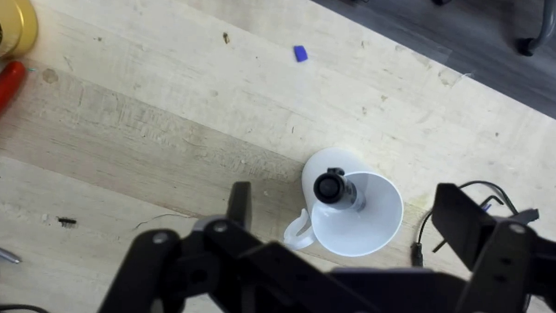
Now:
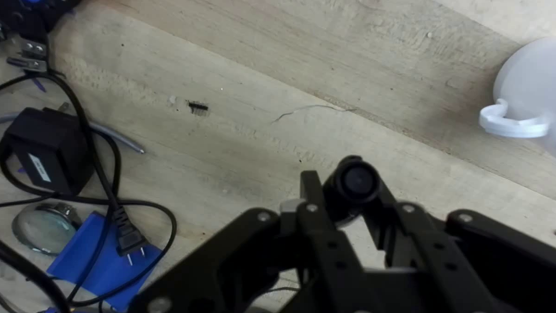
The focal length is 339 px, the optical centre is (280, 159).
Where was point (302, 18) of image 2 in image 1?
[146, 153]
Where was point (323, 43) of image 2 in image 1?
[164, 170]
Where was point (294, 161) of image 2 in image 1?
hidden
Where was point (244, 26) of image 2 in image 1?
[101, 160]
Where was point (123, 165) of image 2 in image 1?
[1, 273]
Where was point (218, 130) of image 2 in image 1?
[86, 238]
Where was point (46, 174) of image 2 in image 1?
out of view
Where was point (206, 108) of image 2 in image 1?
[75, 222]
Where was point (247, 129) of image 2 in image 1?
[112, 236]
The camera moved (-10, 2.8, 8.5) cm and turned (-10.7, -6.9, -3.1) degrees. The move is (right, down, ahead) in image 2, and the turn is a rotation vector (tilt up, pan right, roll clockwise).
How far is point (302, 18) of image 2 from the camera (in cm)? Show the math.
Same point in image 1: (146, 153)
Lens distortion: small
Without the rotation = (146, 153) rotated by (10.7, 6.9, 3.1) degrees = (191, 84)
Parallax in x = 191 - 302 = -111 px
Pixels from centre = 191 - 280 = -89 px
Depth = (focal length × move right - pixels from centre × move ahead) / parallax = (339 × (-10) - (-89) × 8.5) / (-111) = (-3390 - (-756.5)) / (-111) = -2633.5 / (-111) = 23.7 cm
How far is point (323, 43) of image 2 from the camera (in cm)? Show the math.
Same point in image 1: (164, 170)
Lens distortion: small
Without the rotation = (164, 170) rotated by (10.7, 6.9, 3.1) degrees = (208, 102)
Parallax in x = 208 - 323 = -115 px
Pixels from centre = 208 - 280 = -72 px
Depth = (focal length × move right - pixels from centre × move ahead) / parallax = (339 × (-10) - (-72) × 8.5) / (-115) = (-3390 - (-612)) / (-115) = -2778 / (-115) = 24.2 cm
